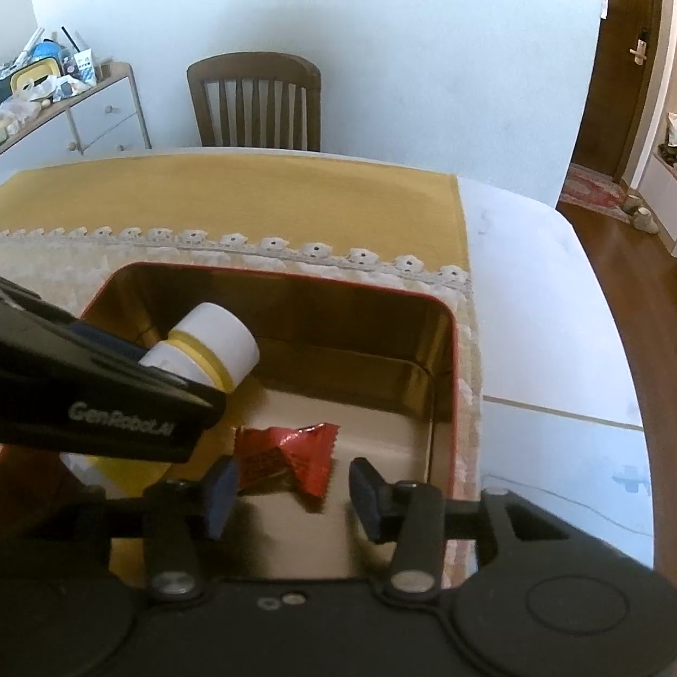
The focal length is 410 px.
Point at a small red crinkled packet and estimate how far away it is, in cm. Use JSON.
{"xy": [269, 453], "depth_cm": 17.2}
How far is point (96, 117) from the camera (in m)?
0.84
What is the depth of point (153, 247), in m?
0.32
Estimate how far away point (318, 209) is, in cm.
33.1
